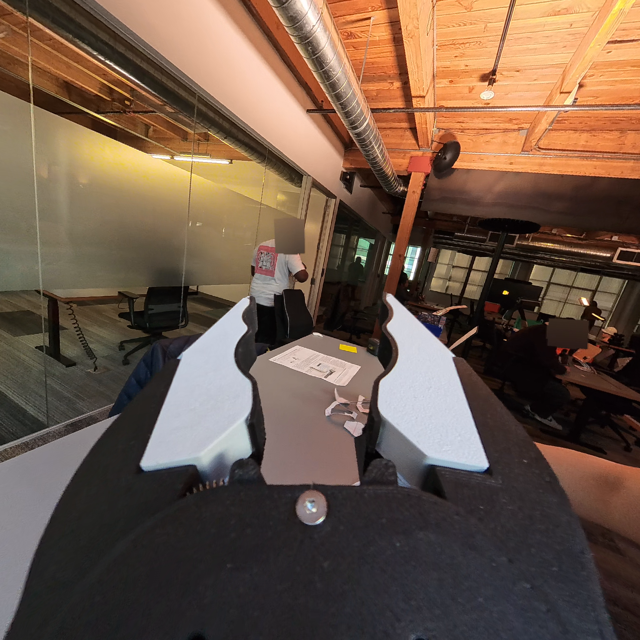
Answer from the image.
The range from the camera to the printed sheet at 315,363 is 97 cm.
The straight-line distance between the white shirt at 273,273 and the printed sheet at 315,363 is 167 cm.
From the viewpoint, point 117,82 is farther than the yellow note at 347,348 by approximately 35 cm.
Looking at point 116,61 and the white shirt at 273,273, the camera sits closer to point 116,61.
Relative to the camera, point 307,326 sits at a depth of 257 cm.
Measured point to point, point 364,313 and the yellow note at 347,348 are 309 cm apart.
